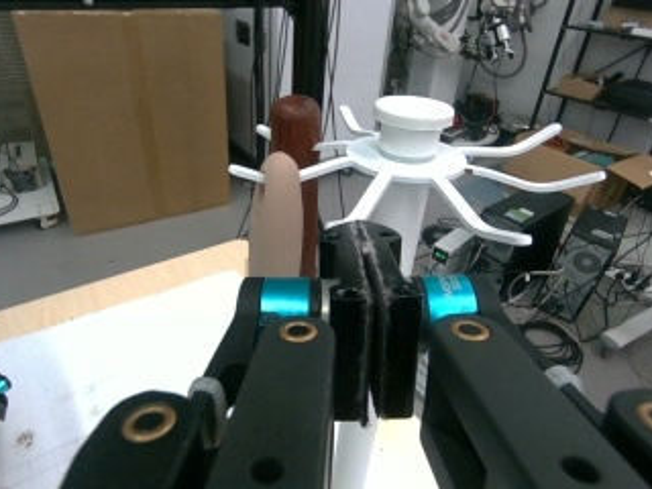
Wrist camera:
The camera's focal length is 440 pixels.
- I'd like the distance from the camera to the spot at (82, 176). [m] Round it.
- approximately 1.8 m
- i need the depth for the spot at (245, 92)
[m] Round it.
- approximately 2.3 m
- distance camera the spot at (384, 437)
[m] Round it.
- approximately 0.5 m
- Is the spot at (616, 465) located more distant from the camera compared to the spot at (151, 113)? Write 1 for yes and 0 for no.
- 0
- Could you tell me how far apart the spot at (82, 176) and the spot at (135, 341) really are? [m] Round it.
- approximately 1.4 m
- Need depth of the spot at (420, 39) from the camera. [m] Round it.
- approximately 2.7 m
